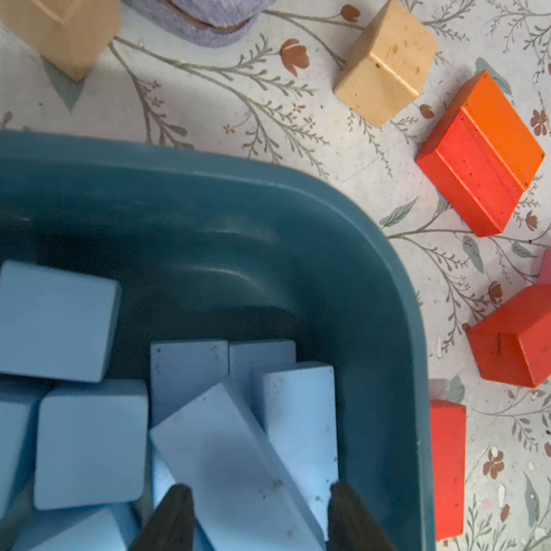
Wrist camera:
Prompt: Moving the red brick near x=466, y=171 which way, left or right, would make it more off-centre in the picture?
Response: right

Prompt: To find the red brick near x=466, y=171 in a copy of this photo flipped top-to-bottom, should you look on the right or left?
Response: right

